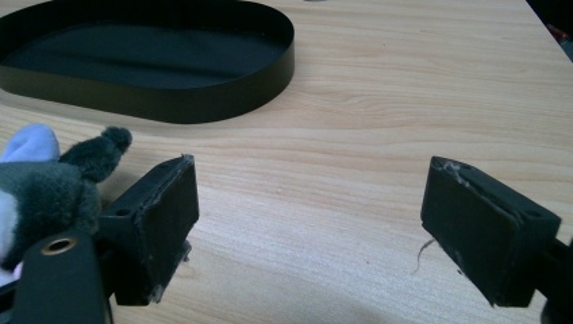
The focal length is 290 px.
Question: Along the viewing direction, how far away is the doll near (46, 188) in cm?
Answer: 11.6 centimetres.

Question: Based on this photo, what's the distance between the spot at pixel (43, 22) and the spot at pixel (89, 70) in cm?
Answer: 11.3 centimetres.

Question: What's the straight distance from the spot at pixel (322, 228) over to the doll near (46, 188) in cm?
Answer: 12.1 centimetres.

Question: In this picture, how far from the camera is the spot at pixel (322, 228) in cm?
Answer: 15.0 centimetres.

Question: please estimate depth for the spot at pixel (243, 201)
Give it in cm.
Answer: 16.3 centimetres.

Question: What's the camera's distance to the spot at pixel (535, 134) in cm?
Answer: 19.1 centimetres.

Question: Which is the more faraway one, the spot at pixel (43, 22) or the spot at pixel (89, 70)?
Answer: The spot at pixel (43, 22).

